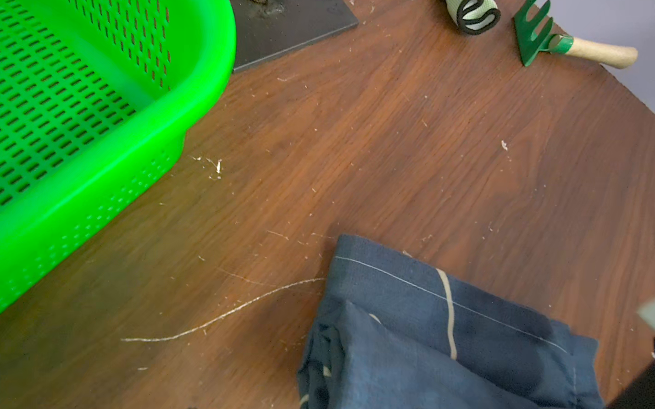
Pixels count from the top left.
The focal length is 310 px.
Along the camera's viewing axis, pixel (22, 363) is 0.151 m out.
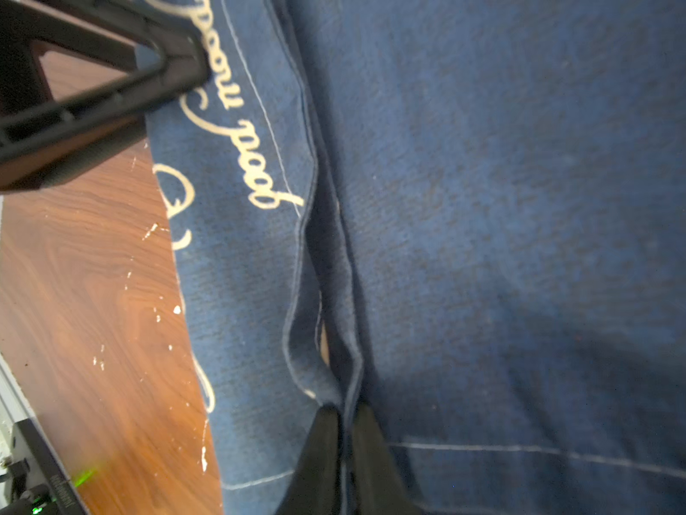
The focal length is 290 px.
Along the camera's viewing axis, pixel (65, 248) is 0.225 m out.
